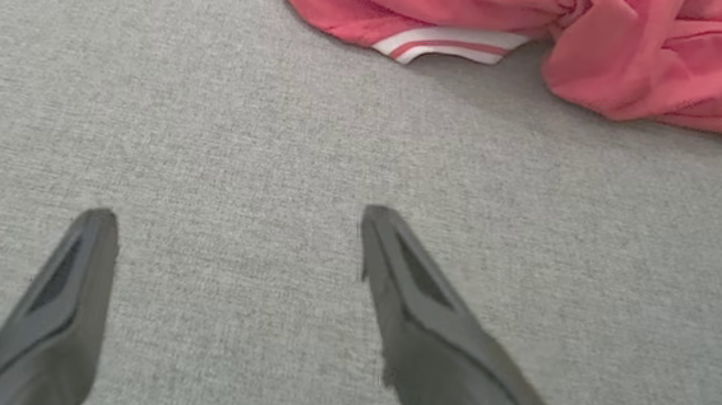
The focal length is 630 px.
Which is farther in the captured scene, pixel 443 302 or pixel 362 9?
pixel 362 9

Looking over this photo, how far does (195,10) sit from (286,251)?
0.13m

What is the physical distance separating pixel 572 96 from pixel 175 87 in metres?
0.16

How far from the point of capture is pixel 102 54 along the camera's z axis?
8.81 inches

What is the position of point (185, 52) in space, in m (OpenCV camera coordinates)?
(-0.069, -0.059, 0.237)

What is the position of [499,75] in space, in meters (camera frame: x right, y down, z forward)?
(0.058, -0.055, 0.282)

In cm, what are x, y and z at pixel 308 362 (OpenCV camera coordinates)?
(-1.4, 4.2, 16.5)

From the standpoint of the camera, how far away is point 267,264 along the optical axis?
0.18m

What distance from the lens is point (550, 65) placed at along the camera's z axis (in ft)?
0.87

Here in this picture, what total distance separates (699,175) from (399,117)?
0.389 ft

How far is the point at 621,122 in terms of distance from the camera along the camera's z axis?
0.28 m

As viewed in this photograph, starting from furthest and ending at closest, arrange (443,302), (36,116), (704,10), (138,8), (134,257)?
(704,10), (138,8), (36,116), (134,257), (443,302)

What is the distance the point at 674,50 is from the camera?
0.977 feet

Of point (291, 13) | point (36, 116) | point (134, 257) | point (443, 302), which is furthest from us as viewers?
point (291, 13)

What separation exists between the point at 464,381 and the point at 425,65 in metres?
0.21

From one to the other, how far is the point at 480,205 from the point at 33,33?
0.586 ft

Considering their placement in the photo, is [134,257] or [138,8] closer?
[134,257]

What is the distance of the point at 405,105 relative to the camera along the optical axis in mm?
250

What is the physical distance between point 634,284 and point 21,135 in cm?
20.2

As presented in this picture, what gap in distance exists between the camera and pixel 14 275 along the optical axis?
155mm

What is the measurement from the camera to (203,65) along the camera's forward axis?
0.767 ft

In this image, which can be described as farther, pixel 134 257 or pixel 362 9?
pixel 362 9

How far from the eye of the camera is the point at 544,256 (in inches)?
8.38
